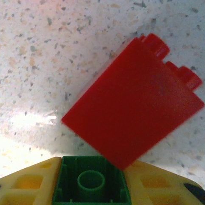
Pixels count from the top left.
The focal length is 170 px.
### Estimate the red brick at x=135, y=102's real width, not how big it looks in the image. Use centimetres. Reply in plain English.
roughly 4.0 cm

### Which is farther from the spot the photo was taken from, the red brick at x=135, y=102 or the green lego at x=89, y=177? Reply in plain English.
The green lego is the more distant one.

